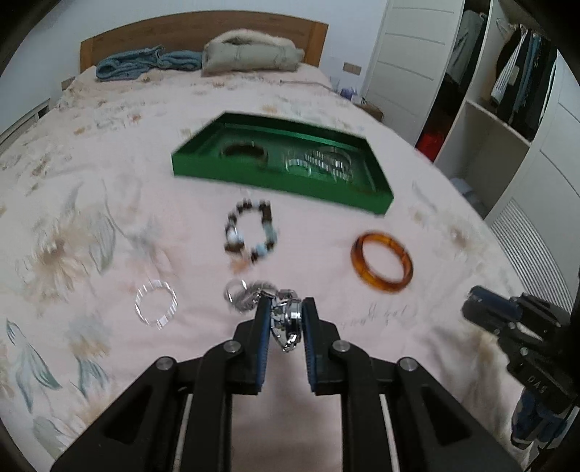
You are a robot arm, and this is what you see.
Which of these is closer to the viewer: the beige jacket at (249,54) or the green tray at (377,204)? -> green tray
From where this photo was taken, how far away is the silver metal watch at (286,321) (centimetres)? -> 11.0
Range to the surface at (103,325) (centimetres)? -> 12.7
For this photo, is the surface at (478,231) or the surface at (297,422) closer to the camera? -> surface at (297,422)
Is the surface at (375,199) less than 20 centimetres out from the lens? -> no
